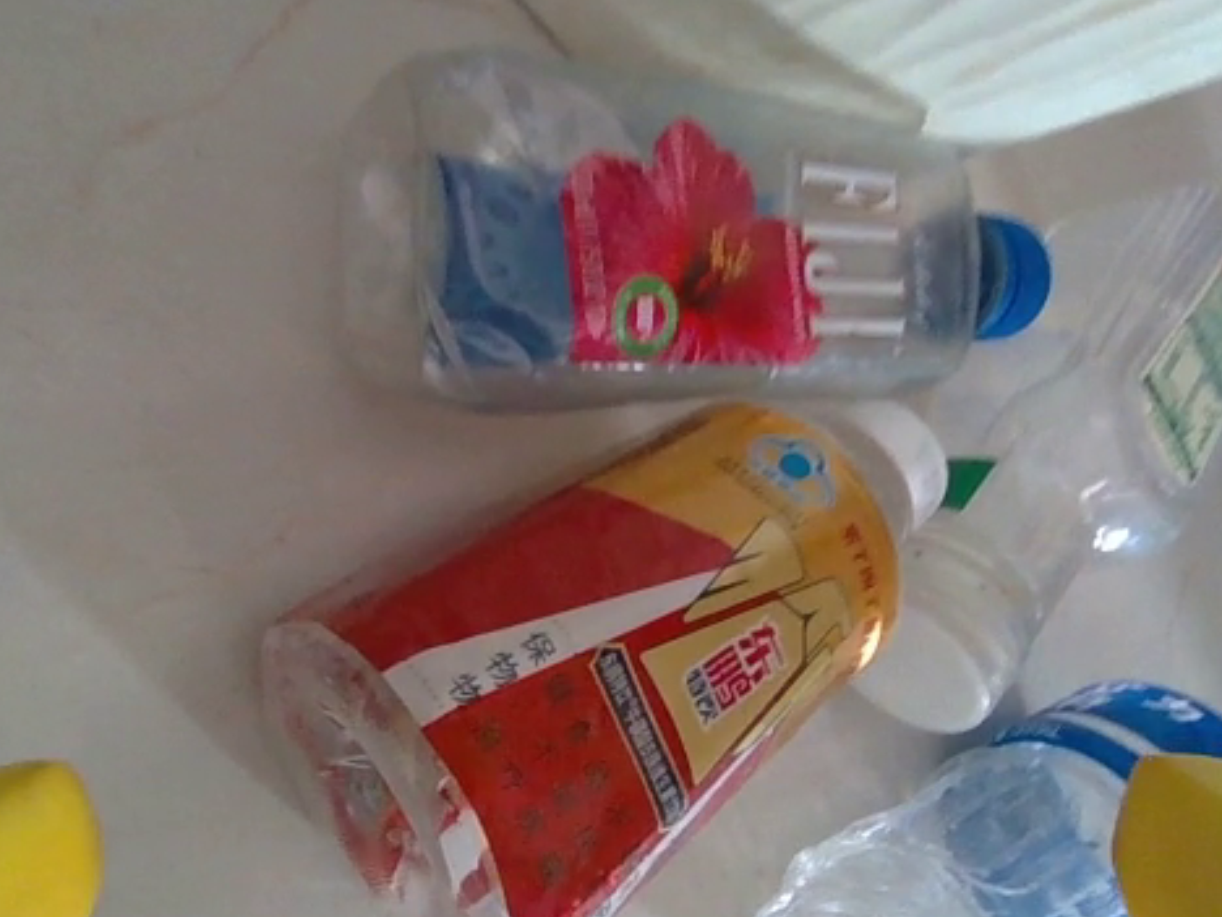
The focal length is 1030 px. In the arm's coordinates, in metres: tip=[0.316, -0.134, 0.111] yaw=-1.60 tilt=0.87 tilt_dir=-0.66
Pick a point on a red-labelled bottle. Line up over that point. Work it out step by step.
Red-labelled bottle: at (612, 680)
Spot straight below the gripper: (408, 775)
Offset right in the image ≈ 0.026 m
Offset up in the image ≈ 0.012 m
Image right, in the arm's axes = (cos(yaw), sin(yaw)) = (cos(-1.60), sin(-1.60)) = (-0.029, -1.000)
Image up, in the arm's axes = (-sin(yaw), cos(yaw)) = (1.000, -0.029)
Move = offset right · image right + offset up · image up = 0.026 · (-0.029, -1.000) + 0.012 · (1.000, -0.029) = (0.011, -0.026) m
New position = tip + move = (0.316, -0.134) + (0.011, -0.026) = (0.327, -0.160) m
Distance to move = √(0.011² + (-0.026)²) = 0.028 m
Lined up before moving (within 0.02 m)? 0.028 ≥ 0.02, so no
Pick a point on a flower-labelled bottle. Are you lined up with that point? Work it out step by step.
Flower-labelled bottle: at (664, 283)
Spot straight below the gripper: (408, 775)
Offset right in the image ≈ 0.040 m
Offset up in the image ≈ 0.072 m
Image right, in the arm's axes = (cos(yaw), sin(yaw)) = (cos(-1.60), sin(-1.60)) = (-0.029, -1.000)
Image up, in the arm's axes = (-sin(yaw), cos(yaw)) = (1.000, -0.029)
Move = offset right · image right + offset up · image up = 0.040 · (-0.029, -1.000) + 0.072 · (1.000, -0.029) = (0.071, -0.042) m
New position = tip + move = (0.316, -0.134) + (0.071, -0.042) = (0.387, -0.176) m
Distance to move = √(0.071² + (-0.042)²) = 0.082 m
Lined up (within 0.02 m)? 0.082 ≥ 0.02, so no
